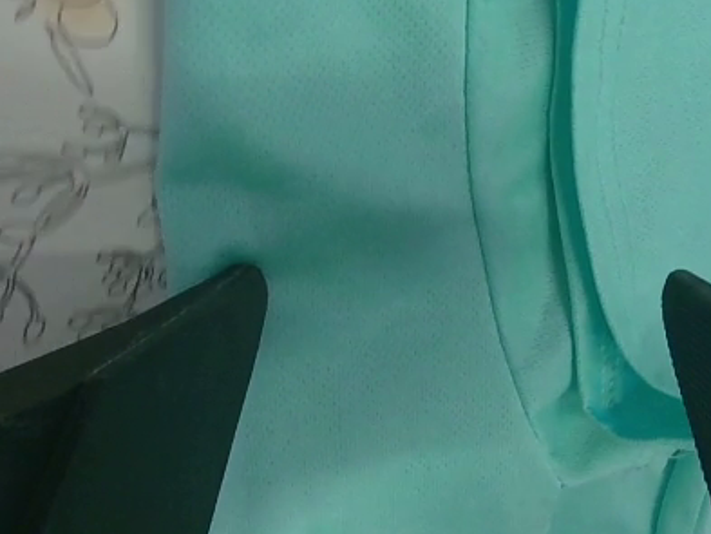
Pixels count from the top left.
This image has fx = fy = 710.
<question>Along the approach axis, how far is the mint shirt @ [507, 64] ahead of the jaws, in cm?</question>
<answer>Roughly 5 centimeters ahead of the tips.</answer>
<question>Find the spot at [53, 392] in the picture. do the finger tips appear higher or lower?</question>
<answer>In the picture, the finger tips appear higher than the spot at [53, 392].</answer>
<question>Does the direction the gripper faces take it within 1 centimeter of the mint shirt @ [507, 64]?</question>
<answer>no</answer>
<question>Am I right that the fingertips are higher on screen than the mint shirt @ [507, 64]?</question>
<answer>No.</answer>
